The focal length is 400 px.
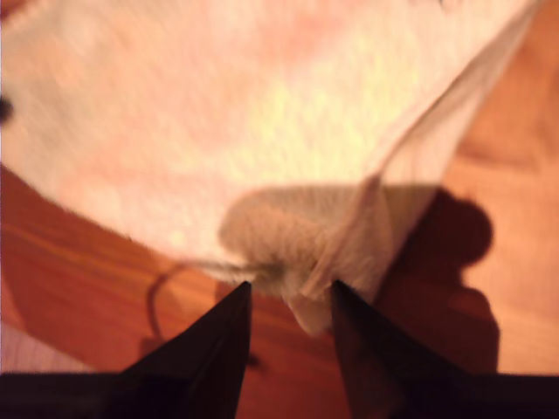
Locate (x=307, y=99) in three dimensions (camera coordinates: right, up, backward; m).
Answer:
(0.010, 0.046, -0.164)

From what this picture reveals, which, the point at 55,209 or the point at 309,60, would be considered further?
the point at 55,209

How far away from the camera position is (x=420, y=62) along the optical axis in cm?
15.0

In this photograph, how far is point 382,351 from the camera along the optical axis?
0.087 m

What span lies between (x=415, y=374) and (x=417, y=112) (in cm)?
10.2

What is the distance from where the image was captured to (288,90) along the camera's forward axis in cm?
16.8

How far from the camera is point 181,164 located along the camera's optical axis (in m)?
0.183

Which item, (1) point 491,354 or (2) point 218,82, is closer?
(1) point 491,354

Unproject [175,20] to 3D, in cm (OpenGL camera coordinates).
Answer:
(-5.2, 9.0, -19.0)

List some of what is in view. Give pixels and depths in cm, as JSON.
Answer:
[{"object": "tea towel", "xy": [219, 114], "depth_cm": 17.9}]

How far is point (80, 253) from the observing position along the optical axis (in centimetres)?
20.3

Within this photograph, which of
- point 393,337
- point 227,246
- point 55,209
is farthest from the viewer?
point 55,209

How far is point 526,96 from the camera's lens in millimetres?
140

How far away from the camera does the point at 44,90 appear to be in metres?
0.212

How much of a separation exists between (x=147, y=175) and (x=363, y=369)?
0.136 m

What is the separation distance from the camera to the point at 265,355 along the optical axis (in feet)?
0.541

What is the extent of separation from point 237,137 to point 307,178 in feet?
0.124

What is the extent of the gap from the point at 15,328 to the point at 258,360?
0.468 feet
